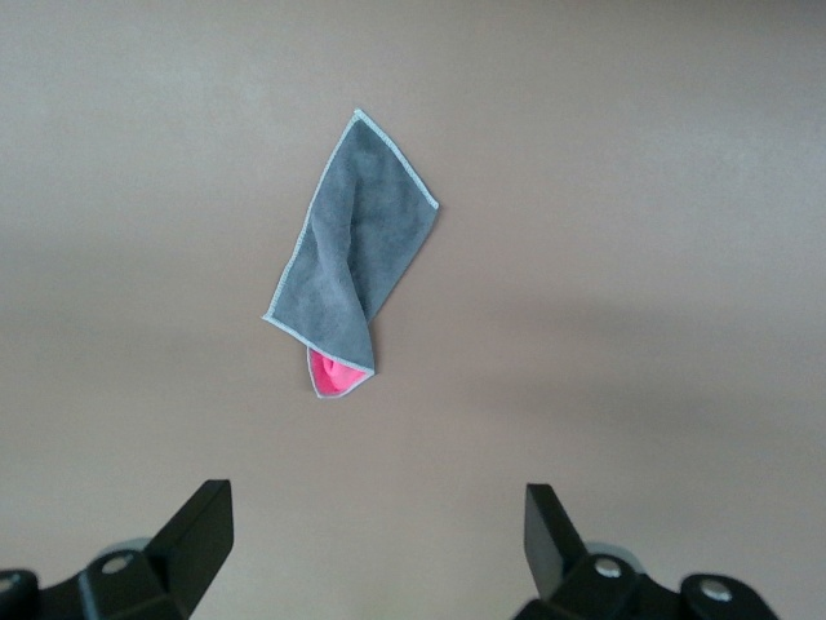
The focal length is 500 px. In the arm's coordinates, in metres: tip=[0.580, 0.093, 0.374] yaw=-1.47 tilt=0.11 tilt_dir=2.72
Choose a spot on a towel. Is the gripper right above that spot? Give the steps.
Towel: pixel (371, 213)
Where the gripper would land: (421, 294)
Error right in the image ≈ -0.050 m
Error up in the image ≈ 0.084 m
Image right, in the arm's axes = (cos(yaw), sin(yaw)) = (cos(-1.47), sin(-1.47)) = (0.101, -0.995)
Image up, in the arm's axes = (-sin(yaw), cos(yaw)) = (0.995, 0.101)
Move = error right · image right + error up · image up = -0.050 · (0.101, -0.995) + 0.084 · (0.995, 0.101) = (0.079, 0.058) m
Goal = tip + move = (0.580, 0.093) + (0.079, 0.058) = (0.659, 0.151) m
Distance to move = √(0.079² + 0.058²) = 0.098 m
Lined up (within 0.02 m)? 0.098 ≥ 0.02, so no
